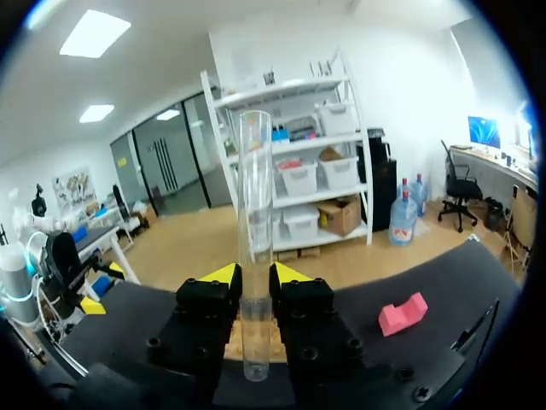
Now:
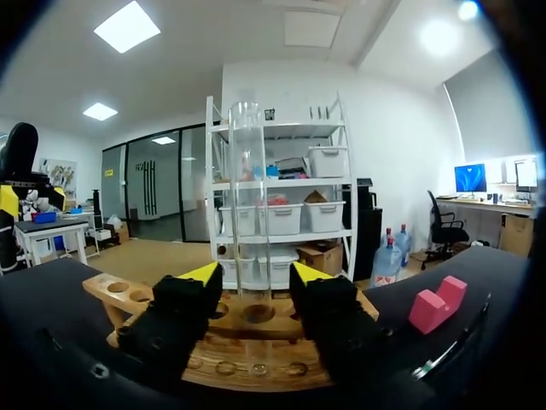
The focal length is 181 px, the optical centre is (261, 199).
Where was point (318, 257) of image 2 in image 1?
[337, 214]
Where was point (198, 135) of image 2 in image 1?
[200, 101]
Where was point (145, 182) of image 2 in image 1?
[160, 160]
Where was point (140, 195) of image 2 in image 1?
[157, 173]
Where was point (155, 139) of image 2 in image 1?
[159, 116]
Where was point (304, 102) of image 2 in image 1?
[303, 53]
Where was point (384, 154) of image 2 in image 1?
[394, 102]
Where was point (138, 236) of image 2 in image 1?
[165, 212]
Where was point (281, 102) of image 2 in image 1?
[278, 58]
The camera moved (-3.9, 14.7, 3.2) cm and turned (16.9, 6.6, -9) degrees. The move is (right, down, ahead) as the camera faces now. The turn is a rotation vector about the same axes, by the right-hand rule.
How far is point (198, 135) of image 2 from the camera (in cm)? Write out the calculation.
Match in image 1: (200, 101)
Lens distortion: too large to triangulate
Estimated depth ≈ 316.1 cm
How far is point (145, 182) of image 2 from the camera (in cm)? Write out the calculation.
Match in image 1: (160, 160)
Lens distortion: too large to triangulate
Estimated depth ≈ 330.9 cm
